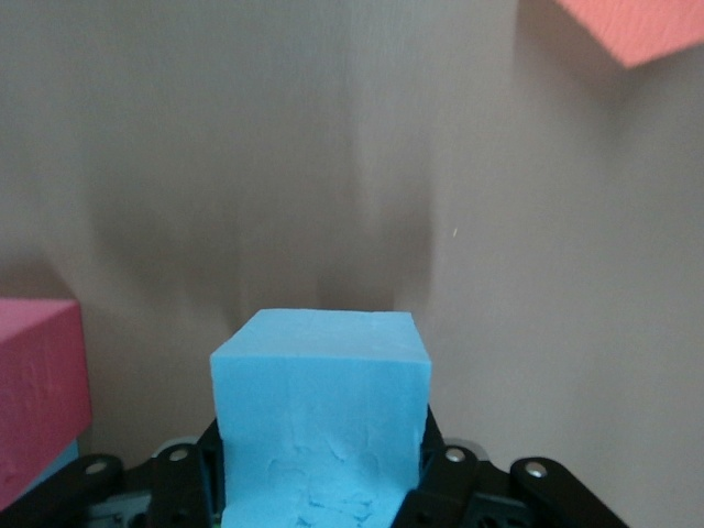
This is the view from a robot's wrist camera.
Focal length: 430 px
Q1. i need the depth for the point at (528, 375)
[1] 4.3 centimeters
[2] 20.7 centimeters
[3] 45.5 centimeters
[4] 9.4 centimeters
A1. 2

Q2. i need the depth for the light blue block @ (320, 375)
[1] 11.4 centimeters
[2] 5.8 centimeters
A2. 1

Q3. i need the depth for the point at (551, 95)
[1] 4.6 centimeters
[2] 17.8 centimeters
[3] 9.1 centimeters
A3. 2

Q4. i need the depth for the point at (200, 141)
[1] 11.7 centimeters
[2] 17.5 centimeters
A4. 2

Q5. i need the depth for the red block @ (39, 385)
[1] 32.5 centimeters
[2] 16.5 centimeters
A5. 2

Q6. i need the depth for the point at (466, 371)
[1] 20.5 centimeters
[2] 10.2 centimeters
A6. 1

